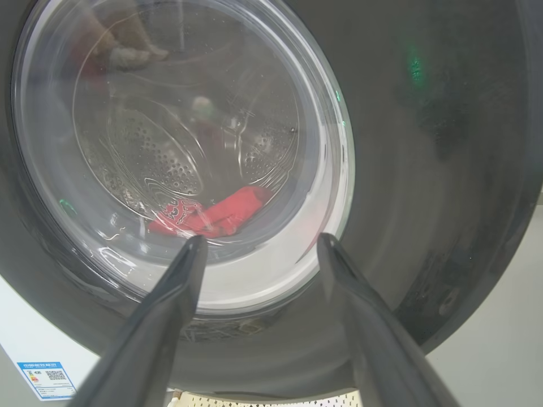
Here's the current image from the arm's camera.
**Depth to pixel 57,294, please. Answer in a sentence.**
The z-distance from the camera to pixel 57,294 is 31cm.

**Let me check the distance from pixel 30,103 to pixel 34,94. Answer in a sentence.**
The straight-line distance between pixel 30,103 and pixel 34,94 is 1cm.

**Checking: how far is pixel 95,101 from my camera right now? Answer in a sentence.**
The camera's distance to pixel 95,101 comes out to 30cm.

**What's the z-distance of pixel 34,94 from the camera? Answer in a sentence.**
The estimated depth of pixel 34,94 from the camera is 26cm.

**How far do you reckon pixel 57,294 is from pixel 95,101? Answer in a sentence.**
Pixel 57,294 and pixel 95,101 are 23cm apart.

**please estimate depth for pixel 227,75
Answer in a sentence.**
Pixel 227,75 lies at roughly 30cm from the camera.

